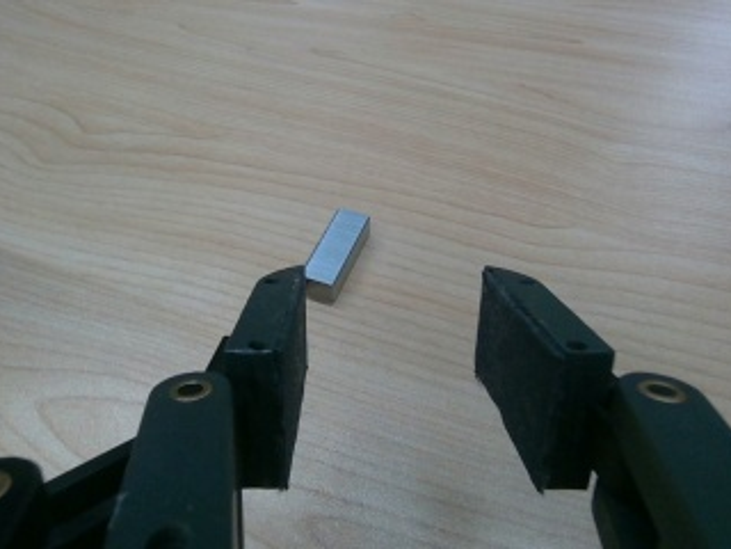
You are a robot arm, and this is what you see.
Prompt: Where along the depth axis is point [254, 506], counting from the camera, in cm? Just the number.
Response: 12.9

Prompt: Where along the depth axis is point [298, 296], counting from the camera, in cm? Just the number.
Response: 9.0

Prompt: Where along the depth axis is point [489, 40], counting from the camera, in cm? Just the number.
Response: 28.6

Prompt: Where along the depth axis is the staple block near [341, 255], counting from the camera, in cm? Just the number.
Response: 17.1

Prompt: Where along the depth axis is point [423, 268], counting from the camera, in cm? Just the number.
Response: 18.0

Prompt: Where along the depth axis is point [58, 56], counting from the camera, in cm? Just the number.
Response: 28.0

Prompt: Please tell me whether point [659, 65] or point [74, 234] is farther from the camera.
Response: point [659, 65]

